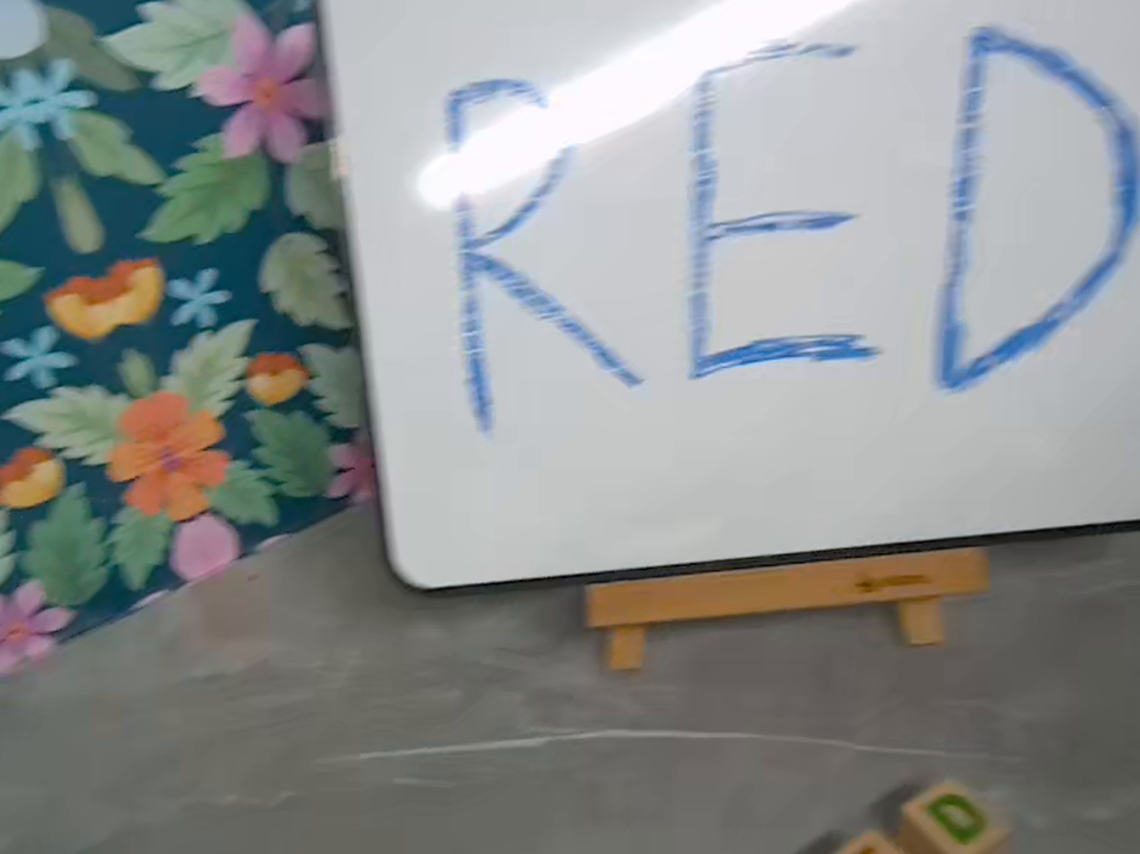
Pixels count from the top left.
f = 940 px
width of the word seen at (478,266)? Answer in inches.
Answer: 3.6 in
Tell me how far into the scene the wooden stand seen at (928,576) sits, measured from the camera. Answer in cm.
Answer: 46.7 cm
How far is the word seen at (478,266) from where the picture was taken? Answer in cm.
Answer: 46.4 cm
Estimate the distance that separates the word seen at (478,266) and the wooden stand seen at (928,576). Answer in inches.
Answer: 10.4 in
